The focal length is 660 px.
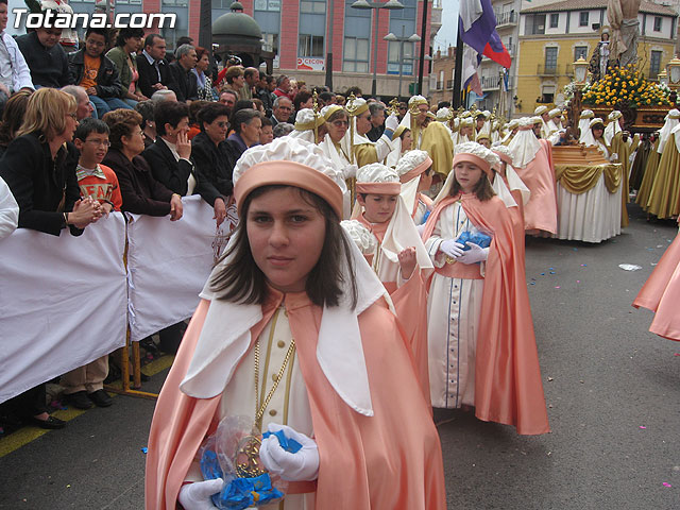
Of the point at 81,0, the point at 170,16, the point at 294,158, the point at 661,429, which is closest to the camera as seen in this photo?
the point at 294,158

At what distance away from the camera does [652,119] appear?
1681cm

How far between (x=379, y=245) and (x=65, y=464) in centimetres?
235

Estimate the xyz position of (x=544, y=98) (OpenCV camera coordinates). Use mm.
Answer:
(21240, -16275, 68375)

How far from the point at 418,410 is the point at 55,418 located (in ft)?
10.9

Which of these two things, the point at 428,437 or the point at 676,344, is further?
the point at 676,344

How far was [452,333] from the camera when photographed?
194 inches

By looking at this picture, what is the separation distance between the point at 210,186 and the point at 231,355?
4210mm

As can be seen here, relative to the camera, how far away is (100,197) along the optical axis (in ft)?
15.8

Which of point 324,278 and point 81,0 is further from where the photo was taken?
point 81,0

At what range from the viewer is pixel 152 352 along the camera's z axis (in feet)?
19.6

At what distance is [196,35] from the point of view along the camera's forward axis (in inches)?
1972

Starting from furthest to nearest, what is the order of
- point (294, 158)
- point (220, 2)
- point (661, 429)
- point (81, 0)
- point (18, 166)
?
point (220, 2)
point (81, 0)
point (661, 429)
point (18, 166)
point (294, 158)

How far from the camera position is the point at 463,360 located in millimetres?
4922

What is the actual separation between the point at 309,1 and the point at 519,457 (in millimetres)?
49774

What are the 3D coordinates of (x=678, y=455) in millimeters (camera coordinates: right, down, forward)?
(2333, 1381, 4539)

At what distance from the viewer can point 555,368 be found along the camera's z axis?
6164 millimetres

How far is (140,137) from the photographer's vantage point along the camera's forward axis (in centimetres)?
534

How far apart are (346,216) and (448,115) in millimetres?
10513

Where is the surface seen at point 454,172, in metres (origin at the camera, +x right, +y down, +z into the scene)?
(0.85, -0.61, 4.91)

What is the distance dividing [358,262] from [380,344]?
279 mm

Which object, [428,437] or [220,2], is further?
[220,2]

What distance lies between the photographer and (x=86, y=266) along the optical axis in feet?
14.9
